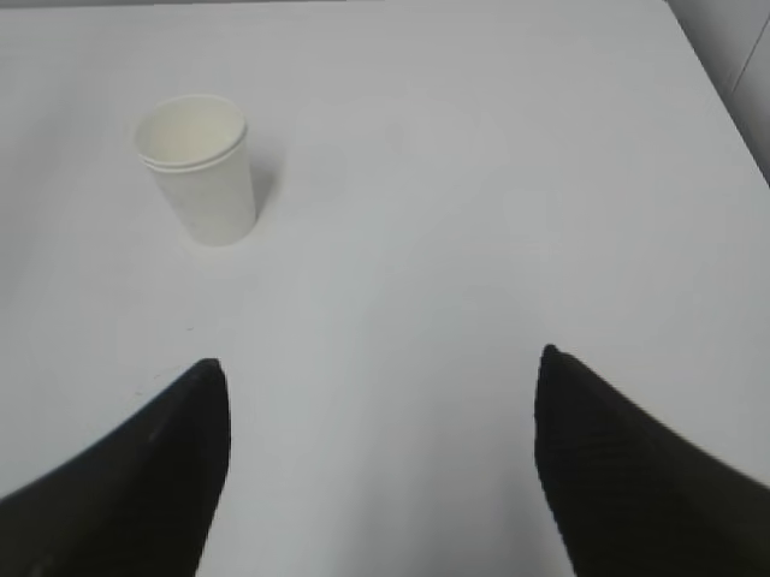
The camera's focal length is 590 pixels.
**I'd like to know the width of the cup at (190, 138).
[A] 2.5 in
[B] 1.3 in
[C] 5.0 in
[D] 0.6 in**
A

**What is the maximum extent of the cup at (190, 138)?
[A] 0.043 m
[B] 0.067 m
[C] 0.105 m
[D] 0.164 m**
C

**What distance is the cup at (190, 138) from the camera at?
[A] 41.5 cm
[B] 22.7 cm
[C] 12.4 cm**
A

